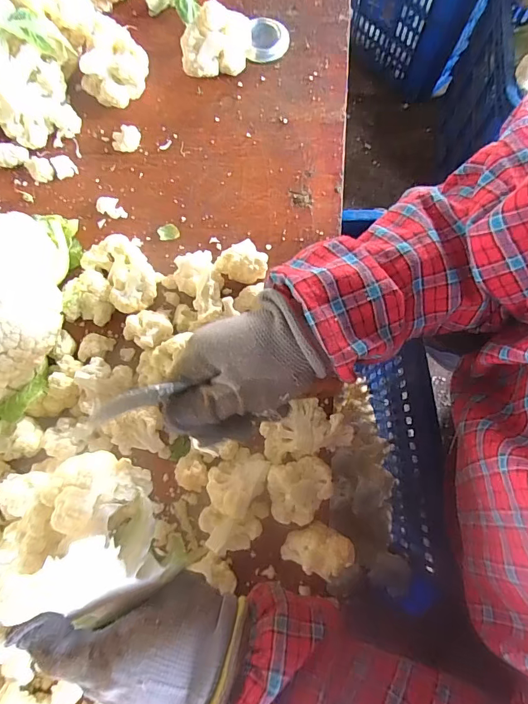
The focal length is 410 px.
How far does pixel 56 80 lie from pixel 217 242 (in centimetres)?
24.8

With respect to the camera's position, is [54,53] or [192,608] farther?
[54,53]

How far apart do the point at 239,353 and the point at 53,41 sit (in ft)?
1.33

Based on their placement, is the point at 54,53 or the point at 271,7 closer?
the point at 54,53

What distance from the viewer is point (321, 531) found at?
347 millimetres

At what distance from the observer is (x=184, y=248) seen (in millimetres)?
440

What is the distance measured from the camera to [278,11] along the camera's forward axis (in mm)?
514

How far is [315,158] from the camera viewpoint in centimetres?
46.1

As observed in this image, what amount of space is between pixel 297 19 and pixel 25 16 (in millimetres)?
311

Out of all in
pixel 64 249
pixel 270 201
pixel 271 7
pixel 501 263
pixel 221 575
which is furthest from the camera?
pixel 271 7

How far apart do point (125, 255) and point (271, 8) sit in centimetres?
38.5

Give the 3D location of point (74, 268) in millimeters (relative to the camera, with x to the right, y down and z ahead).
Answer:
(-202, -90, 436)

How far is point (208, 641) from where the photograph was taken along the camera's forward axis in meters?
0.24

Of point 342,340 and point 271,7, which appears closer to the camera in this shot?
point 342,340

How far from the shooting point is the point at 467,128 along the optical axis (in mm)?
832

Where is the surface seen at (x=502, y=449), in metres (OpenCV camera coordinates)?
(0.134, 0.055, 0.231)

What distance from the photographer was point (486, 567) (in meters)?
0.25

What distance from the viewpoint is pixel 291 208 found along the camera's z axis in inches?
17.61

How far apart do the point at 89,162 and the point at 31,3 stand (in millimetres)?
149

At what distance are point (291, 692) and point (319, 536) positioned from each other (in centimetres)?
12.3

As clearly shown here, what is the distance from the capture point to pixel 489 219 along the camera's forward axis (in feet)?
0.73

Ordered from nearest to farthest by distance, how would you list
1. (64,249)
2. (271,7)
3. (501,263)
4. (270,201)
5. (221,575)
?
(501,263) → (221,575) → (64,249) → (270,201) → (271,7)

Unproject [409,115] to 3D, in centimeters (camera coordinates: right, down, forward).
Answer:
(33.3, -54.3, 92.6)
